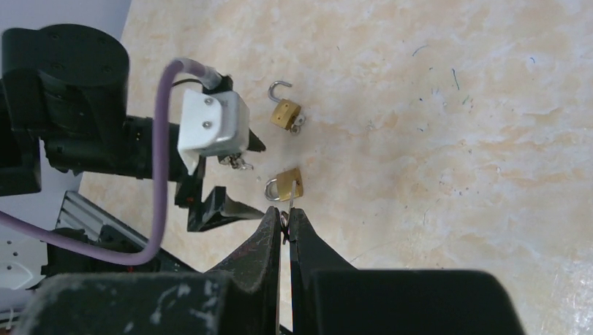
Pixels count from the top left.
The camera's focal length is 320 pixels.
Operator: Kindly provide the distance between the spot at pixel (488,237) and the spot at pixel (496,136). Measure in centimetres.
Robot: 9.7 centimeters.
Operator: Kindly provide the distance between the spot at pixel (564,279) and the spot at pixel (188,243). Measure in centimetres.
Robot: 47.0 centimeters.
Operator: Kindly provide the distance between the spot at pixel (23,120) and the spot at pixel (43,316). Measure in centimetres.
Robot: 25.0 centimeters.
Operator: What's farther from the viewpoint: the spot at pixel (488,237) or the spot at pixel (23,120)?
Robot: The spot at pixel (488,237).
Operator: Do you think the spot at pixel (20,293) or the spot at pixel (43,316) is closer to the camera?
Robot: The spot at pixel (43,316).
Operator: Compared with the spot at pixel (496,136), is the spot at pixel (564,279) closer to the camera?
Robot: Yes.
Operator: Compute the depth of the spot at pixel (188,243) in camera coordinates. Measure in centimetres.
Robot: 50.7 centimeters.
